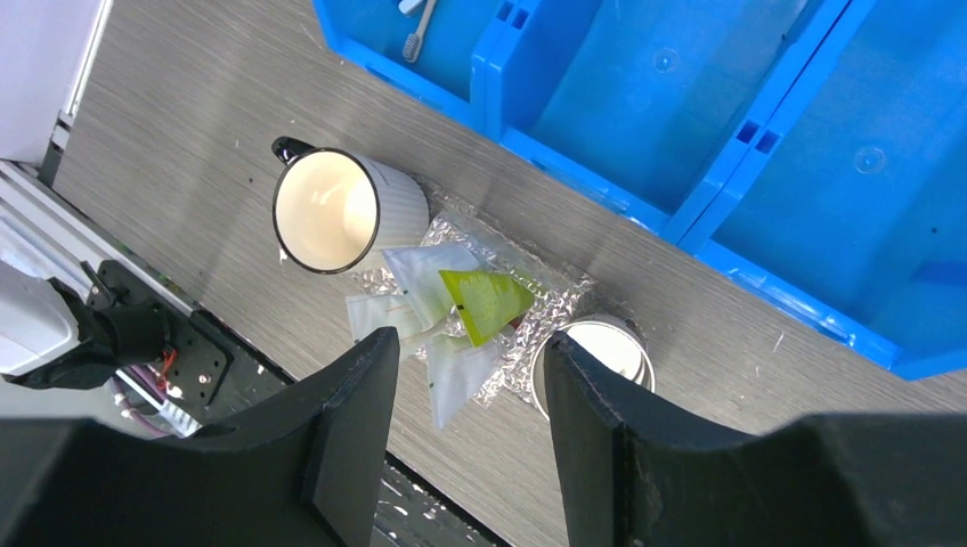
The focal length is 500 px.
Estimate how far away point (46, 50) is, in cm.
57.1
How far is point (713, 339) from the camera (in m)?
0.37
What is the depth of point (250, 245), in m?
0.49
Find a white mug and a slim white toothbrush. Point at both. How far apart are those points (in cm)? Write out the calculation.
White mug: pixel (350, 211), depth ≈ 36.0 cm
Slim white toothbrush: pixel (414, 40), depth ≈ 40.4 cm
Gap in the image plane ≈ 15.3 cm
Depth gap = 40.4 - 36.0 = 4.4 cm
Distance = √(gap in the image plane² + depth gap²) = √(15.3² + 4.4²) = 15.9 cm
